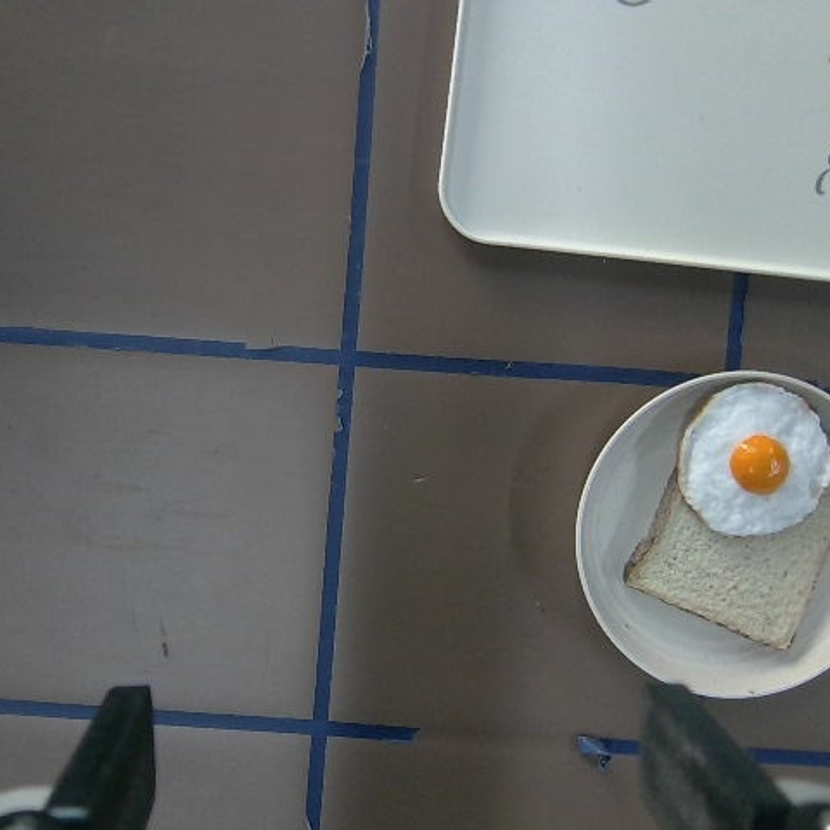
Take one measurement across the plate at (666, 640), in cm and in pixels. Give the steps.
Real span ≈ 19.9 cm
Edges: (726, 372), (726, 697)
Span in the image = 697 - 372 = 325 px
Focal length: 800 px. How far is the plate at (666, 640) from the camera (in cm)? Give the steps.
Depth = focal length × real span / span in the image = 800 × 19.9 / 325 = 49.0 cm
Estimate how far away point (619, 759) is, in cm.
51.8
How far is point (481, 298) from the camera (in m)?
0.50
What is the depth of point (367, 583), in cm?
51.2
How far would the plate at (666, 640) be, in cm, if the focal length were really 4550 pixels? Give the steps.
Depth = focal length × real span / span in the image = 4550 × 19.9 / 325 = 278.6 cm
